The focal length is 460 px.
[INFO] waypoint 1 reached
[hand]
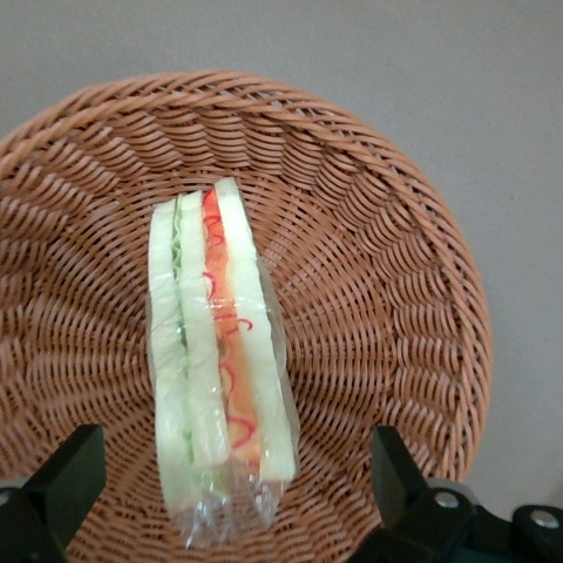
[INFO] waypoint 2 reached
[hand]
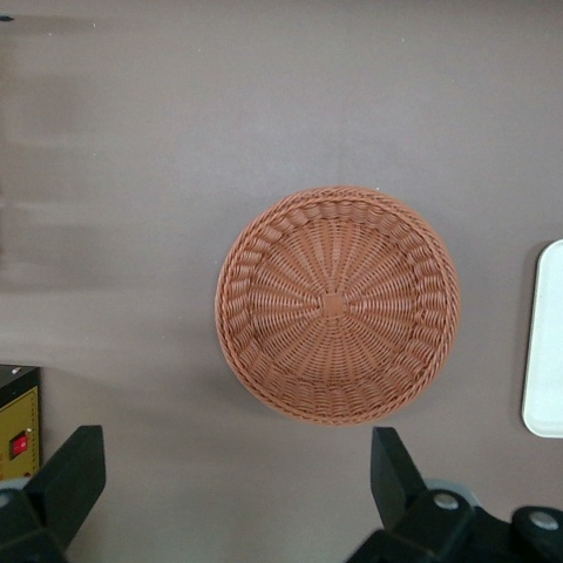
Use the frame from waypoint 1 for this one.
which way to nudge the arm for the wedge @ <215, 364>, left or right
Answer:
left
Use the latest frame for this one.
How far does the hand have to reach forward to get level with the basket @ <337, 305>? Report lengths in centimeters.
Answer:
42.3 centimeters
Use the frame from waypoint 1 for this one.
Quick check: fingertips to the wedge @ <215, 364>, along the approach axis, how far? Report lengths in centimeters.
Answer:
0.9 centimeters
